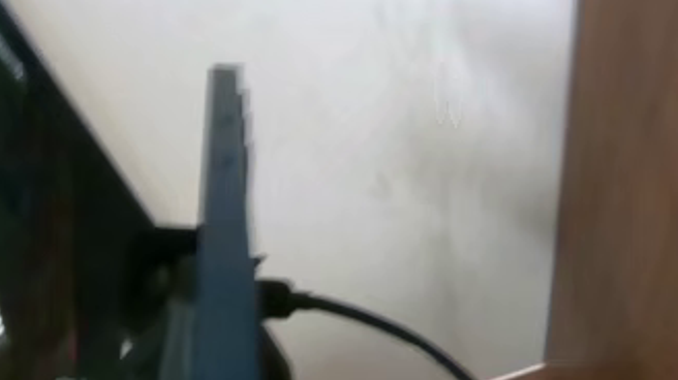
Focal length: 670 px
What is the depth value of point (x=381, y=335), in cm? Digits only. 85
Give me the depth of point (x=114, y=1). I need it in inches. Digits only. 17
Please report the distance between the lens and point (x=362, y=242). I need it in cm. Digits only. 70
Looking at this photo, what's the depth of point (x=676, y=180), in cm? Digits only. 47
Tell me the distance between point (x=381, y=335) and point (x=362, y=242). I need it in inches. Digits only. 8
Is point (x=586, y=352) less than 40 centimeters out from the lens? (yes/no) No
